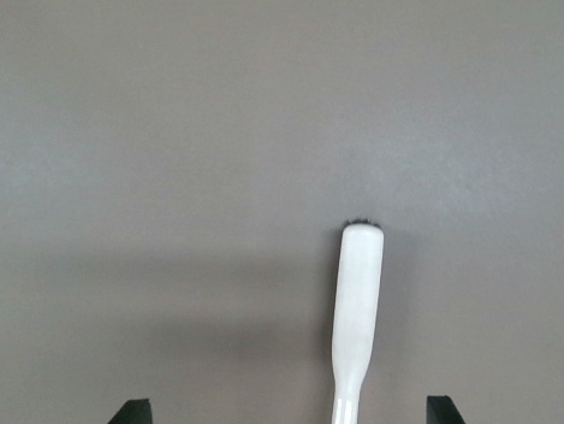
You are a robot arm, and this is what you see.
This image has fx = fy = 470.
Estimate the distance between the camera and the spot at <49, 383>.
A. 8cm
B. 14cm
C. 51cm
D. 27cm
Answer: C.
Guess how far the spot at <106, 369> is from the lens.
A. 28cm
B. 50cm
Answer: B.
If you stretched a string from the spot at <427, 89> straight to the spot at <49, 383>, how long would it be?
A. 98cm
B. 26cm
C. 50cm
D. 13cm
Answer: C.
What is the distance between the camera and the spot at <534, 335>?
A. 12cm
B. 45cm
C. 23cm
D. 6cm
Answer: B.
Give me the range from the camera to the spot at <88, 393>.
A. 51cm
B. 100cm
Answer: A.
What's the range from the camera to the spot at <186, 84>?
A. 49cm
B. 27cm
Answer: A.
